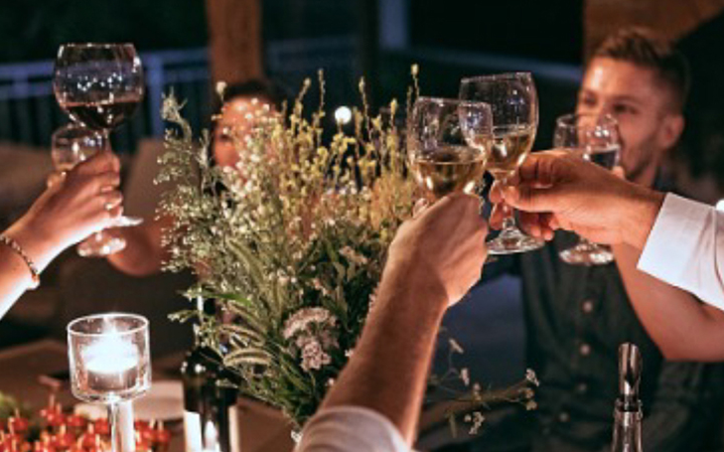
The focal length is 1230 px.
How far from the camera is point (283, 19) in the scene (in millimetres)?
5561

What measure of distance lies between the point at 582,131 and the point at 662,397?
62cm

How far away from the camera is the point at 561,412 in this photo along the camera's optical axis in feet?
8.67

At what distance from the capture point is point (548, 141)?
183 inches

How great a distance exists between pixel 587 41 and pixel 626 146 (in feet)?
4.77

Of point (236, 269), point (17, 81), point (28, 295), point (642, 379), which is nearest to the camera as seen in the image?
point (236, 269)

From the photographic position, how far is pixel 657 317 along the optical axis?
91.3 inches

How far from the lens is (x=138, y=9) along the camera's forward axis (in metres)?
11.4

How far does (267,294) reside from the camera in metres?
1.59

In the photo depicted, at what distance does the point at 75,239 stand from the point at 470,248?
708mm

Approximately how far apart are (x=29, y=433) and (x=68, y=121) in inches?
241

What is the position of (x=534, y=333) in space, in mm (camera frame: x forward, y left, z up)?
(2782, -393, -244)

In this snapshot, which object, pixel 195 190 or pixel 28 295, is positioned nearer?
pixel 195 190

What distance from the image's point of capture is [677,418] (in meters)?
2.49

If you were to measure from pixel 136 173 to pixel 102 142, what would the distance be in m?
2.80

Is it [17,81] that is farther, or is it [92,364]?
[17,81]

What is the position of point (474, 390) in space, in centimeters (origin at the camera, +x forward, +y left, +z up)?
(154, -14, -21)

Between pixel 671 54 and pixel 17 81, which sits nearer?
pixel 671 54

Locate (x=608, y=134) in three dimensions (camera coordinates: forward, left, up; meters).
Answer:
(2.30, -0.46, 0.17)

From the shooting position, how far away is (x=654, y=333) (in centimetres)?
235

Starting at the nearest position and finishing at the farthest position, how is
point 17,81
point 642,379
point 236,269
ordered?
1. point 236,269
2. point 642,379
3. point 17,81

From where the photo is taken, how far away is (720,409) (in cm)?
250

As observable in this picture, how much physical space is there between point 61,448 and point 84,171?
555mm
